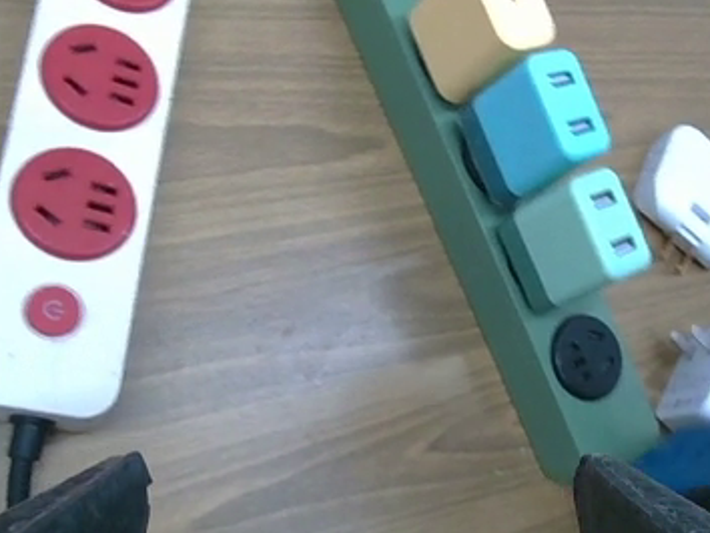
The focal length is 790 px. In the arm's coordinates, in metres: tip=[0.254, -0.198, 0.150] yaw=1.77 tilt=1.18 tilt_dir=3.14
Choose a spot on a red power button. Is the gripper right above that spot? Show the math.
Red power button: pixel (55, 311)
Going straight down, the gripper lands at: (201, 517)
Offset right in the picture ≈ -0.054 m
Offset up in the picture ≈ 0.057 m
Picture right, in the arm's axes = (cos(yaw), sin(yaw)) = (cos(1.77), sin(1.77)) = (-0.198, 0.980)
Picture up, in the arm's axes = (-sin(yaw), cos(yaw)) = (-0.980, -0.198)
Move = offset right × picture right + offset up × picture up = -0.054 × (-0.198, 0.980) + 0.057 × (-0.980, -0.198) = (-0.045, -0.064) m
Target = tip + move = (0.254, -0.198) + (-0.045, -0.064) = (0.209, -0.262) m
Distance to move = √((-0.045)² + (-0.064)²) = 0.078 m
Lined up (within 0.02 m)? 0.078 ≥ 0.02, so no
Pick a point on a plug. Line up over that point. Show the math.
Plug: pixel (696, 193)
Going straight down, the gripper lands at: (201, 517)
Offset right in the picture ≈ 0.233 m
Offset up in the picture ≈ 0.166 m
Picture right, in the arm's axes = (cos(yaw), sin(yaw)) = (cos(1.77), sin(1.77)) = (-0.198, 0.980)
Picture up, in the arm's axes = (-sin(yaw), cos(yaw)) = (-0.980, -0.198)
Move = offset right × picture right + offset up × picture up = 0.233 × (-0.198, 0.980) + 0.166 × (-0.980, -0.198) = (-0.209, 0.195) m
Target = tip + move = (0.254, -0.198) + (-0.209, 0.195) = (0.045, -0.003) m
Distance to move = √((-0.209)² + 0.195²) = 0.286 m
Lined up before moving (within 0.02 m)? 0.286 ≥ 0.02, so no
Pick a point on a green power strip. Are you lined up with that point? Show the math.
Green power strip: pixel (568, 427)
Going straight down, the gripper lands at: (201, 517)
Offset right in the picture ≈ 0.139 m
Offset up in the picture ≈ 0.038 m
Picture right, in the arm's axes = (cos(yaw), sin(yaw)) = (cos(1.77), sin(1.77)) = (-0.198, 0.980)
Picture up, in the arm's axes = (-sin(yaw), cos(yaw)) = (-0.980, -0.198)
Move = offset right × picture right + offset up × picture up = 0.139 × (-0.198, 0.980) + 0.038 × (-0.980, -0.198) = (-0.065, 0.129) m
Target = tip + move = (0.254, -0.198) + (-0.065, 0.129) = (0.189, -0.069) m
Distance to move = √((-0.065)² + 0.129²) = 0.144 m
Lined up (within 0.02 m)? 0.144 ≥ 0.02, so no
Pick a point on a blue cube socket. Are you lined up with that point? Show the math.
Blue cube socket: pixel (536, 123)
Going straight down, the gripper lands at: (201, 517)
Offset right in the picture ≈ 0.092 m
Offset up in the picture ≈ 0.133 m
Picture right, in the arm's axes = (cos(yaw), sin(yaw)) = (cos(1.77), sin(1.77)) = (-0.198, 0.980)
Picture up, in the arm's axes = (-sin(yaw), cos(yaw)) = (-0.980, -0.198)
Move = offset right × picture right + offset up × picture up = 0.092 × (-0.198, 0.980) + 0.133 × (-0.980, -0.198) = (-0.149, 0.064) m
Target = tip + move = (0.254, -0.198) + (-0.149, 0.064) = (0.105, -0.134) m
Distance to move = √((-0.149)² + 0.064²) = 0.162 m
Lined up (within 0.02 m)? 0.162 ≥ 0.02, so no
